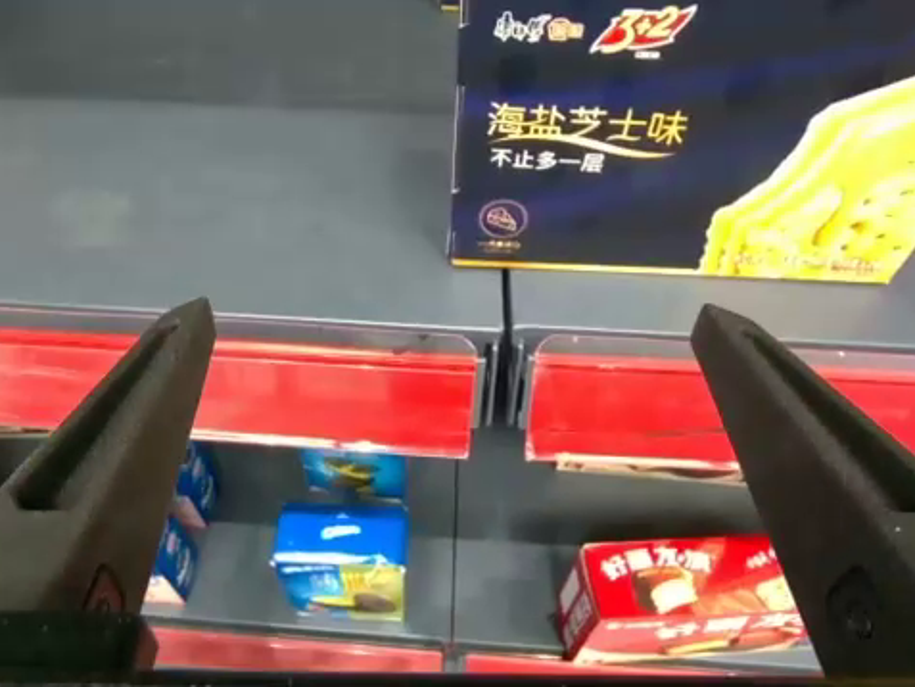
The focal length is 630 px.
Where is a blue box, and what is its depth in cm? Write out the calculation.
Pixel: (342, 544)
Edge pixels: (273, 559), (405, 563)
Size in the image = √((405 − 273)² + (563 − 559)²) = 132 px
Actual size ≈ 9.5 cm
Distance = focal length × actual size ÷ size in the image = 630 × 9.5 ÷ 132 = 45.3 cm
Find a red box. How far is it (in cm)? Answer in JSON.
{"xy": [674, 597], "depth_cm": 44.5}
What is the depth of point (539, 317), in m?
0.22
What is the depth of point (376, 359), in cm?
21.7
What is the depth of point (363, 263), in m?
0.24
